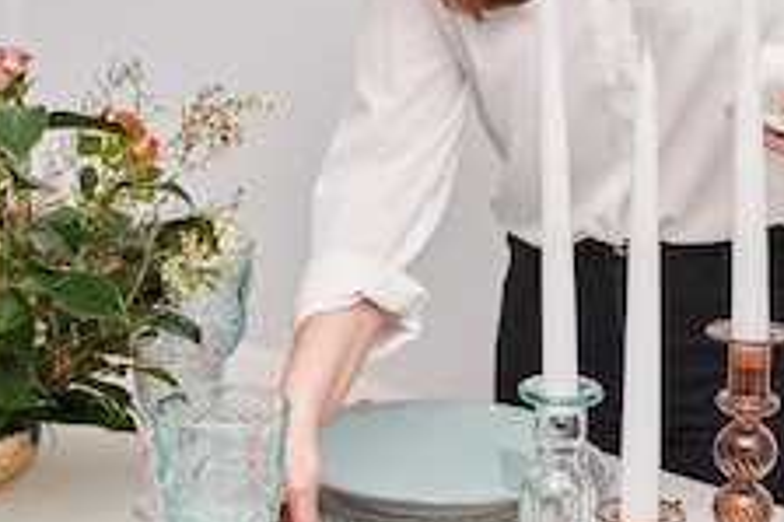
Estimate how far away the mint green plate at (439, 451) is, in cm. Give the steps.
Endpoints: (321, 453), (532, 453)
True size ≈ 16.6 cm
Size in the image = 532 − 321 = 211 px
Focal length ≈ 2110 px
Depth = focal length × true size ÷ size in the image = 2110 × 16.6 ÷ 211 = 166.0 cm
